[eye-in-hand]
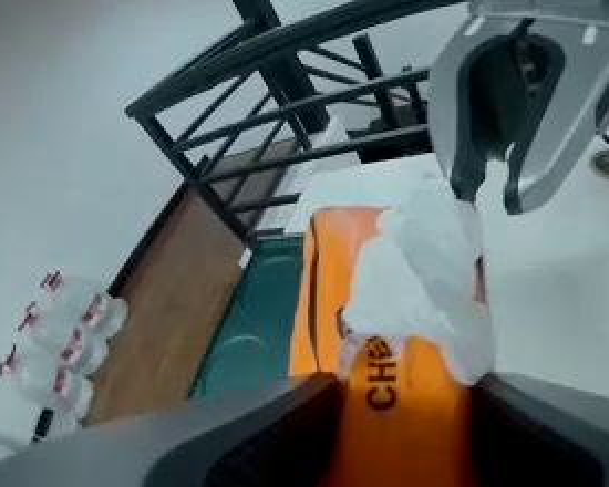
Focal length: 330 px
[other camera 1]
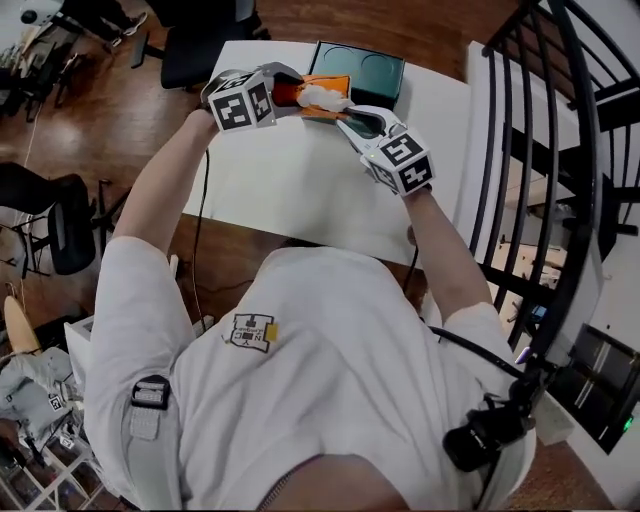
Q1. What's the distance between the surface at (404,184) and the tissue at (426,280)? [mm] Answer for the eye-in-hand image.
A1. A straight line from the surface at (404,184) to the tissue at (426,280) would be 451 mm long.

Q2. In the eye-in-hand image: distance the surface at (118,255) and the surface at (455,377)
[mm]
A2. The estimated distance from the surface at (455,377) to the surface at (118,255) is 2533 mm.

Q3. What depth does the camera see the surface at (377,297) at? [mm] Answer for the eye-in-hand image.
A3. The distance between the lens and the surface at (377,297) is 83 mm.

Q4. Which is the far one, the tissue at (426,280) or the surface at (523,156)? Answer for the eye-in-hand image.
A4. Comparing the surface at (523,156) and the tissue at (426,280), the more distant object is the surface at (523,156).

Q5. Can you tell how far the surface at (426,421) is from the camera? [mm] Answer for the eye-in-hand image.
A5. The depth at the surface at (426,421) is 66 mm.

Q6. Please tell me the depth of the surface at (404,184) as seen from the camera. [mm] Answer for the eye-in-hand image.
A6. The range from the camera to the surface at (404,184) is 501 mm.

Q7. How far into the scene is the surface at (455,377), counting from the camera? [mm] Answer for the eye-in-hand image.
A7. Relative to the camera, the surface at (455,377) sits at a depth of 67 mm.

